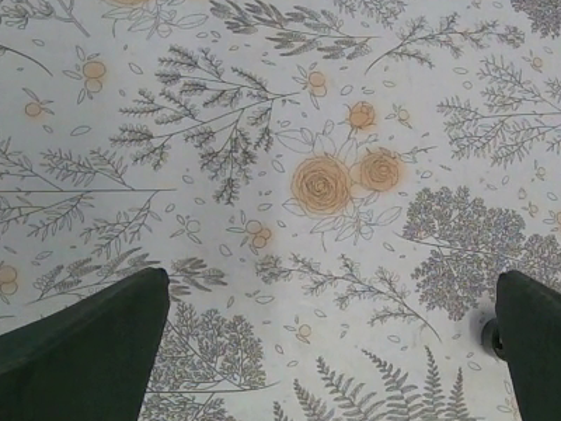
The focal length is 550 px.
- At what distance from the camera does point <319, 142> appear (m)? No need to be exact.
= 0.36
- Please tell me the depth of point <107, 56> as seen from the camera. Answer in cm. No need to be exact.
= 35
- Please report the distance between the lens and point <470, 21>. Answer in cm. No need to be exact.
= 38
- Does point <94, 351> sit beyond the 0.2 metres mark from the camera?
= no
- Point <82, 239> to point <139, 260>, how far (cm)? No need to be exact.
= 3
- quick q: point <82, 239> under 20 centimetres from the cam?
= no
